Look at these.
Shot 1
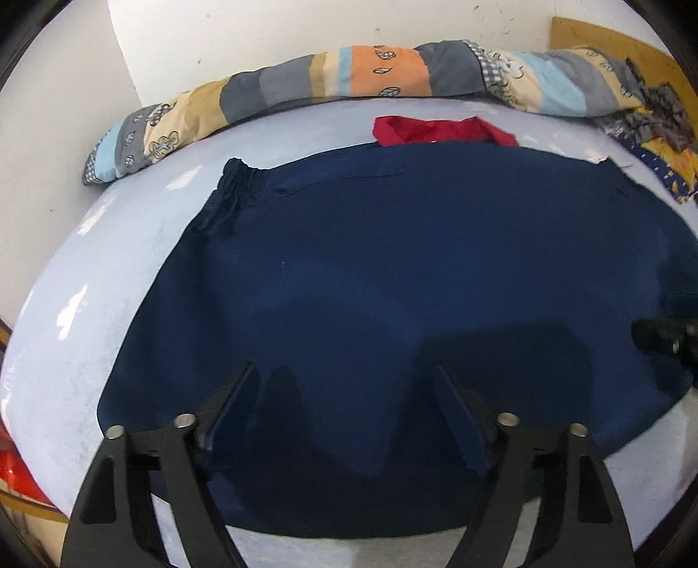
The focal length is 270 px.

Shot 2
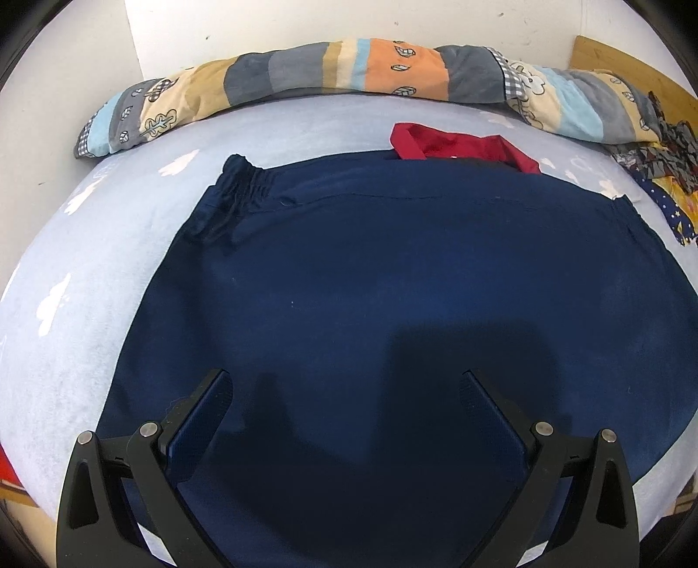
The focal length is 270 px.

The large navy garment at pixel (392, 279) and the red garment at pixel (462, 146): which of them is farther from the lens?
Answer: The red garment
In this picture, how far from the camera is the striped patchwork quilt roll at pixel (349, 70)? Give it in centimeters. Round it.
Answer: Approx. 40 centimeters
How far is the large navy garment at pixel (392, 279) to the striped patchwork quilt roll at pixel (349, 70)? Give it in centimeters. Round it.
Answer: Approx. 50 centimeters
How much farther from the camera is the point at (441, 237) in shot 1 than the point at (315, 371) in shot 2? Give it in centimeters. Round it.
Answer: 3 centimeters
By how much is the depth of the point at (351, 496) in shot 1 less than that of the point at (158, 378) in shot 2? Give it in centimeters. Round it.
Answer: 3 centimeters
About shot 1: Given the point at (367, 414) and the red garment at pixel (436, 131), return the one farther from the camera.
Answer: The red garment at pixel (436, 131)
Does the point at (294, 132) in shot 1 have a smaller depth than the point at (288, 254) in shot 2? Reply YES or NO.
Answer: NO
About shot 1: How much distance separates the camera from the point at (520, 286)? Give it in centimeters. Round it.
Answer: Approx. 13 centimeters
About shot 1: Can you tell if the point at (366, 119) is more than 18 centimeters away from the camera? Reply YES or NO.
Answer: YES
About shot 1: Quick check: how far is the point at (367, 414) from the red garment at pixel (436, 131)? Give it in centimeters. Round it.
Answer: Approx. 33 centimeters
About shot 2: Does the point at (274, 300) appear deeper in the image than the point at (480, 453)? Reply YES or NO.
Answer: YES
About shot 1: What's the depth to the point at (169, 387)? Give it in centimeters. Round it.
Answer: Approx. 12 centimeters
